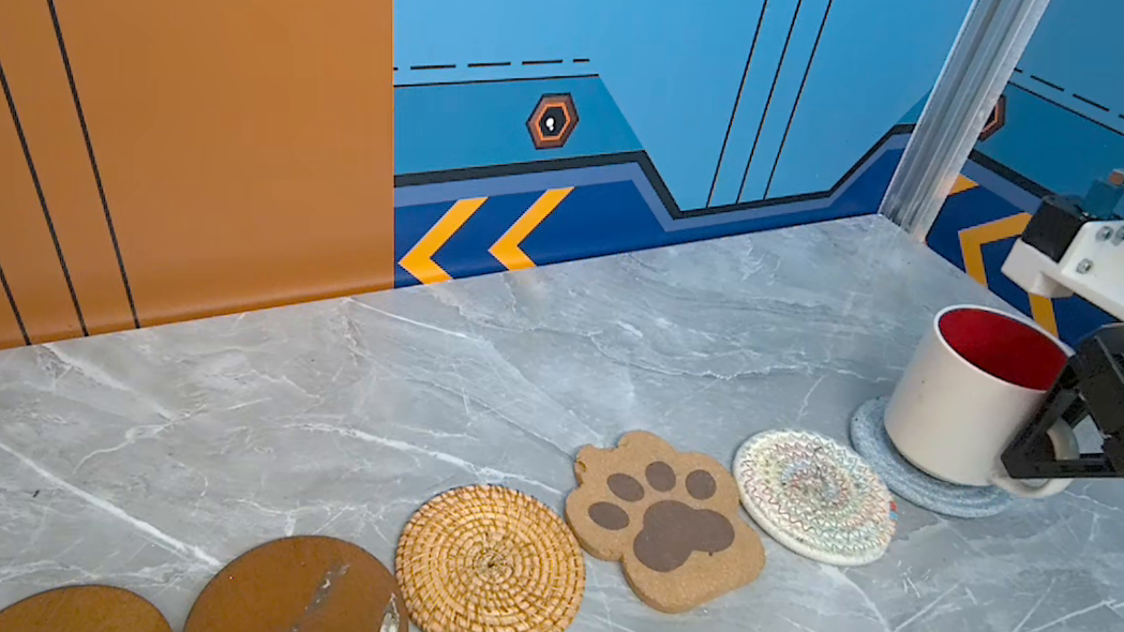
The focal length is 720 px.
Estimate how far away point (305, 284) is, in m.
0.588
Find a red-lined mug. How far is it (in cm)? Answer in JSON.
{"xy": [959, 400], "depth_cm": 43.8}
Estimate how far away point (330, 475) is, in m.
0.445
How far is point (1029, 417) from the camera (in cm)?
42.6
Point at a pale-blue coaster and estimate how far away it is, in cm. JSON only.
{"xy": [938, 499], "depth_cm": 47.7}
